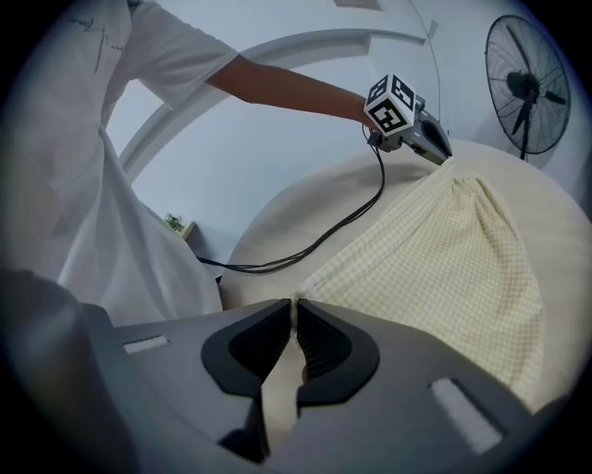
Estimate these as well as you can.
As for pixel (x=323, y=174) and pixel (x=415, y=246), the farther away is pixel (x=323, y=174).
From pixel (x=415, y=262) to pixel (x=289, y=357) it is 8.1in.
Of the two, pixel (x=230, y=159) and pixel (x=289, y=357), the farther is pixel (x=230, y=159).
The range from the camera to pixel (x=216, y=218) is 39.4in.
